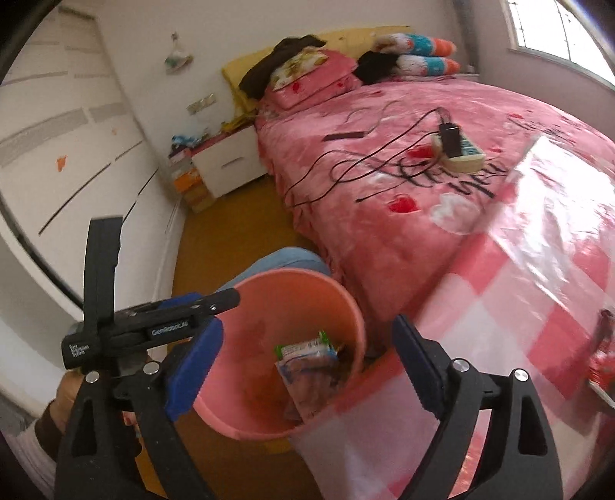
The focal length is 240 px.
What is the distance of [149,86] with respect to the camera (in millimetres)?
1204

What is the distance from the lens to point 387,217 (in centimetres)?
34.7

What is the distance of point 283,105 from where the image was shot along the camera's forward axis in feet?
4.069

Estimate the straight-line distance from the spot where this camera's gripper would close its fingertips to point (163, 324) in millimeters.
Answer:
103

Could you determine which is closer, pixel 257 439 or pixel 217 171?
pixel 257 439

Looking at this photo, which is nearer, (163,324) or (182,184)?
(163,324)

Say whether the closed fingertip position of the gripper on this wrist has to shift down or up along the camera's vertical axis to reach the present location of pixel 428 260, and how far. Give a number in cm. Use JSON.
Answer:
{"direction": "up", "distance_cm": 2.9}

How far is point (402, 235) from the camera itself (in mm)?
317

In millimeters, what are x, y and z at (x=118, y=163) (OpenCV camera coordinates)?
(-1208, -577, 1040)

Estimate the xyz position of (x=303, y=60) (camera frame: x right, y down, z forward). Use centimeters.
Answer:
(-4.4, -119.2, 109.0)

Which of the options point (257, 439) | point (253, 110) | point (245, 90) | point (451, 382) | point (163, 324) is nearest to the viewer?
point (451, 382)

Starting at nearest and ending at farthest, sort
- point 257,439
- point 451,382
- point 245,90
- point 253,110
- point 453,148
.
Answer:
point 451,382, point 257,439, point 453,148, point 245,90, point 253,110

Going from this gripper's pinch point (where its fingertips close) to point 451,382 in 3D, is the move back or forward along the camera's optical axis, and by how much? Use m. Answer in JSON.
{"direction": "back", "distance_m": 0.065}

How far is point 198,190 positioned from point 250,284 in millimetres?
1645

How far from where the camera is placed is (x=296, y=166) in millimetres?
711

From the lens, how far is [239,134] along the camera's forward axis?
4.744 ft

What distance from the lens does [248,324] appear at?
1.092 feet

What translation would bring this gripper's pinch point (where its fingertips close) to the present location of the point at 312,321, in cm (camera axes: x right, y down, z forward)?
(0.2, 6.1, 21.1)

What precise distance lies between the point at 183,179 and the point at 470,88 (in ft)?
7.034

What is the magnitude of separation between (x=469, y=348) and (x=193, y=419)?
3.230 feet

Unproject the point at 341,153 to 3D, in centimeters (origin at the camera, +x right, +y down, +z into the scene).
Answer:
(8.2, -26.9, 58.4)

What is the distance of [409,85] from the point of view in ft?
3.806

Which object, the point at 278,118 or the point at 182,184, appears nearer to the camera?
the point at 278,118

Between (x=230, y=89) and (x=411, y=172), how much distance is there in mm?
1806

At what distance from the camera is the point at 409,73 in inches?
51.29

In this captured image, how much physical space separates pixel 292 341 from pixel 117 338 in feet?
0.979
